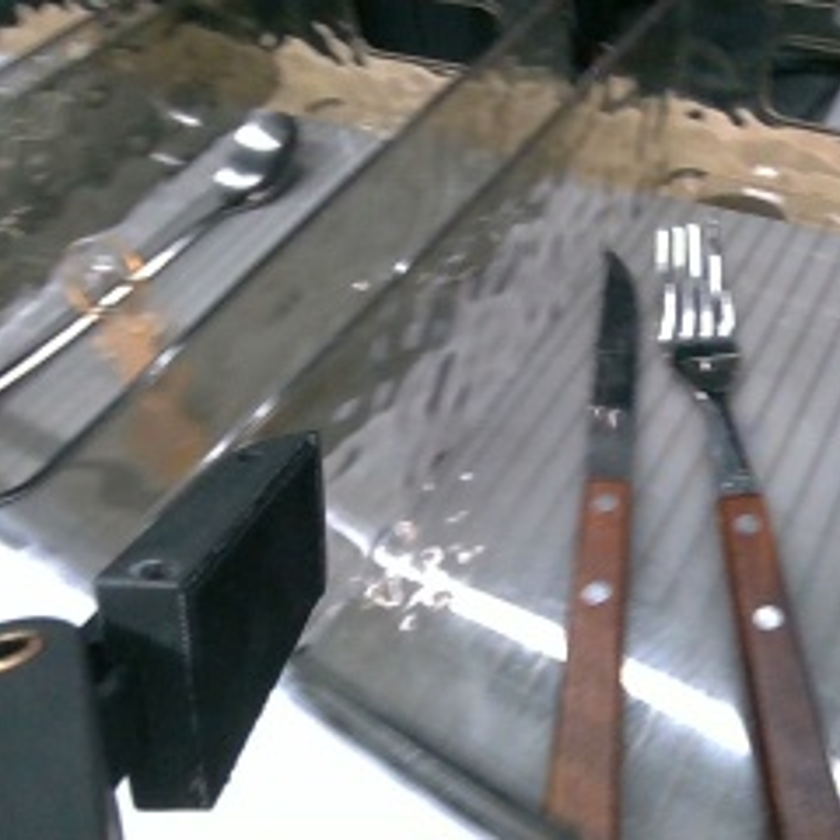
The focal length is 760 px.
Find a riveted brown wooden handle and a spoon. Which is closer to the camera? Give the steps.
Riveted brown wooden handle: pixel (789, 694), depth: about 17.9 cm
Spoon: pixel (110, 267), depth: about 32.0 cm
Depths: 17.9 < 32.0
Closer: riveted brown wooden handle
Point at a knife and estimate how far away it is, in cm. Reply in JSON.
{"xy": [582, 782], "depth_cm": 17.2}
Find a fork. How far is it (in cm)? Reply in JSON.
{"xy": [698, 323], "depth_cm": 26.3}
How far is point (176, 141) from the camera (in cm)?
33.2
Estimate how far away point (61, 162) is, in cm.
30.3
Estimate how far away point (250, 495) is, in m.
0.079
